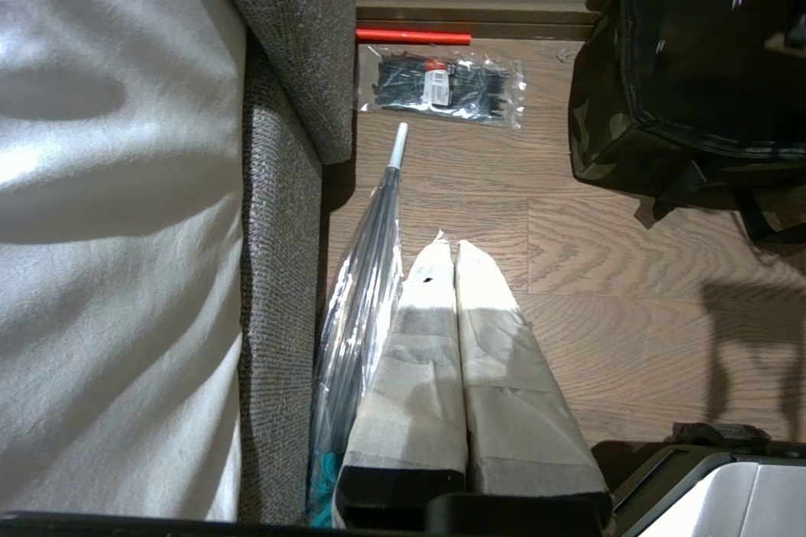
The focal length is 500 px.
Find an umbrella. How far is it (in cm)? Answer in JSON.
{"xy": [368, 280], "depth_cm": 63.5}
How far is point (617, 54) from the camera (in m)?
0.537
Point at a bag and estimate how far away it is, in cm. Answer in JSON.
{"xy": [722, 104], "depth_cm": 50.4}
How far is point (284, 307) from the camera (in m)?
0.400
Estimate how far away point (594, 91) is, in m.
0.593
